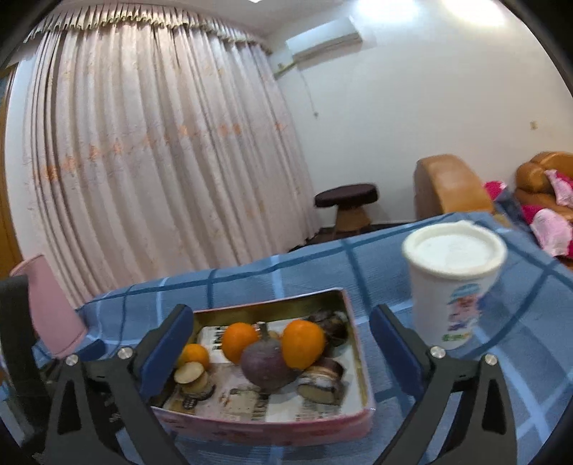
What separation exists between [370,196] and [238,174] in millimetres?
1133

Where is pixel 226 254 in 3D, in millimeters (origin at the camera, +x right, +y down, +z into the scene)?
(-357, 66, 1461)

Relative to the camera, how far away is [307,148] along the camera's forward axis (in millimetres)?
2347

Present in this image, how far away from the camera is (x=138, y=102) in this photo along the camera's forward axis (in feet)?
2.96

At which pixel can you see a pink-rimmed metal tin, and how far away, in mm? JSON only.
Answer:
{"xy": [352, 322], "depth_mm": 170}

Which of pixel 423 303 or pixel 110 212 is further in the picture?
pixel 110 212

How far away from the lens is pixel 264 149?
6.262ft

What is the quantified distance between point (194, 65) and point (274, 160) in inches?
46.43

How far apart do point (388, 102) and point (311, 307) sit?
90.77 inches

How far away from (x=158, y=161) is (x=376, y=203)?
2132mm

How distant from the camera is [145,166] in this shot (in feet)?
3.39

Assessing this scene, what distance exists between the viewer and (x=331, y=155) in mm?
2251

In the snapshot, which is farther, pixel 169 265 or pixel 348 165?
pixel 348 165

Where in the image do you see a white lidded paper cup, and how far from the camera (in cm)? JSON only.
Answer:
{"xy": [453, 283], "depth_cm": 11.6}

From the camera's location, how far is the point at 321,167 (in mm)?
2383

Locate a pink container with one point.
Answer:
(50, 311)

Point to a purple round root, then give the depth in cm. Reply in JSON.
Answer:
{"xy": [266, 365], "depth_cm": 15.9}

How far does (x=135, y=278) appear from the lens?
97.3 centimetres

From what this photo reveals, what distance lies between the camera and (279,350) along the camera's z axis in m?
0.17

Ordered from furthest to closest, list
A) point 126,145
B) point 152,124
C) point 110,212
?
point 152,124, point 126,145, point 110,212

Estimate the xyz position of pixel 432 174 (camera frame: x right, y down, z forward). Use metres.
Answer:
(0.795, -0.371, 0.896)
